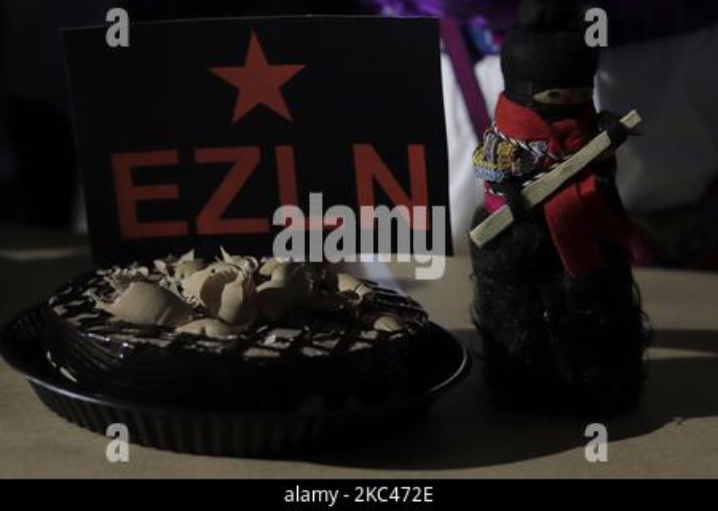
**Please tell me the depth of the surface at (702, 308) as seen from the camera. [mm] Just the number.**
1350

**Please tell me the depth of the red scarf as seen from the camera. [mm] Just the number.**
1085

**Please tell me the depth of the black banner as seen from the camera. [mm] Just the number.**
1177

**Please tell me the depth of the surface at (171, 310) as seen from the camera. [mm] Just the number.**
1075

